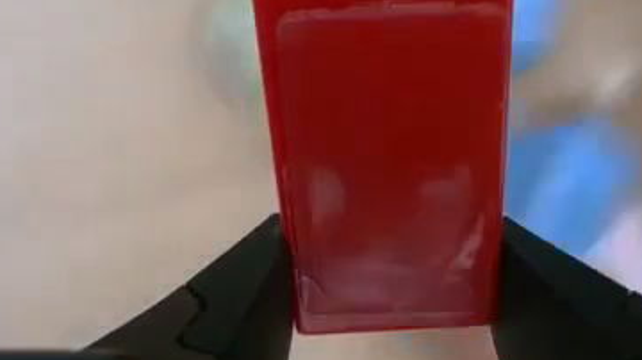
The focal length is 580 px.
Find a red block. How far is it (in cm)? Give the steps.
Location: (384, 20)
Edge pixels: (274, 145), (503, 131)
Size in pixels = sqrt((503 - 274)^2 + (145 - 131)^2) = 229 px
True size ≈ 3.3 cm
Distance from the camera = focal length * true size / size in pixels = 580 * 3.3 / 229 = 8.4 cm
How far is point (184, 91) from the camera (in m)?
0.207
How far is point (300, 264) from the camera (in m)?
0.090
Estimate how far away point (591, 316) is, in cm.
6.7
